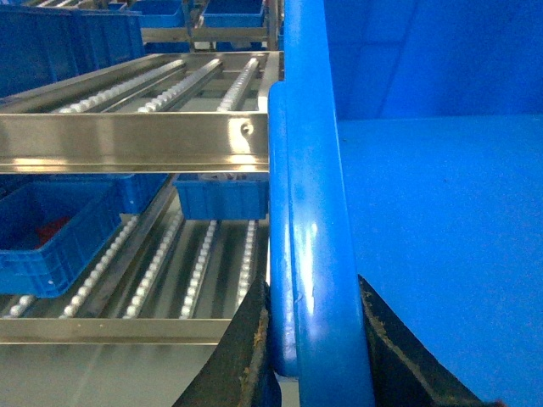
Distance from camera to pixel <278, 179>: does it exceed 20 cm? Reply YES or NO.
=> NO.
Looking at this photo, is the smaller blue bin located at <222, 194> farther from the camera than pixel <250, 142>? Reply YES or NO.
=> YES.
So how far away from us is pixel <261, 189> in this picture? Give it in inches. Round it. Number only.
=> 46
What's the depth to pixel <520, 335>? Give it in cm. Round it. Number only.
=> 22
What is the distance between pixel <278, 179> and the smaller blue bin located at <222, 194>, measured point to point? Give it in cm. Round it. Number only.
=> 108
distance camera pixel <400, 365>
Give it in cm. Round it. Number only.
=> 7
